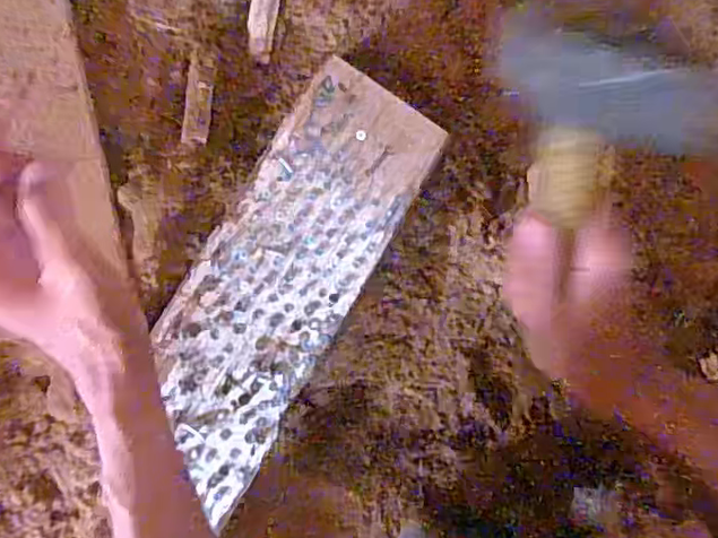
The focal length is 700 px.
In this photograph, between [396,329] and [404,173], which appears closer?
[404,173]

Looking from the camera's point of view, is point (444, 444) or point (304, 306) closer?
point (304, 306)

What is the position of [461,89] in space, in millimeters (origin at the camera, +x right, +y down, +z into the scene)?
(86, -149, 577)

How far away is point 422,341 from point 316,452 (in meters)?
0.12

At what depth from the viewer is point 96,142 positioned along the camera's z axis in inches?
19.69

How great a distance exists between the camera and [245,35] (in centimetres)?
53.0

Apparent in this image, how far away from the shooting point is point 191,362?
0.49 m

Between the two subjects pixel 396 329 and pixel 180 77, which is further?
pixel 396 329

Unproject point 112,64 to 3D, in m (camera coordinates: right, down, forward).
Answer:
(-0.178, -0.147, 0.502)

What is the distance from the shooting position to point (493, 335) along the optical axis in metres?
0.58

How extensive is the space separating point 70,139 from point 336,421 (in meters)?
0.29

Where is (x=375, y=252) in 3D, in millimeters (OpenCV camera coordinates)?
(13, -12, 518)

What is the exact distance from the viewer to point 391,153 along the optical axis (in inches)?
20.29

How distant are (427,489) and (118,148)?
0.35 metres

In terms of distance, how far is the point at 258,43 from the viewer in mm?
535

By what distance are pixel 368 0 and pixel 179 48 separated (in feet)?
0.50

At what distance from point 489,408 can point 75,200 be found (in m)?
0.36

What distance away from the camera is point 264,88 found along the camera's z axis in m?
0.55

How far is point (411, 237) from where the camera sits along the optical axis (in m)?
0.58

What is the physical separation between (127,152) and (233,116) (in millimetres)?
84

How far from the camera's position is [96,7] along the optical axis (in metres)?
0.50
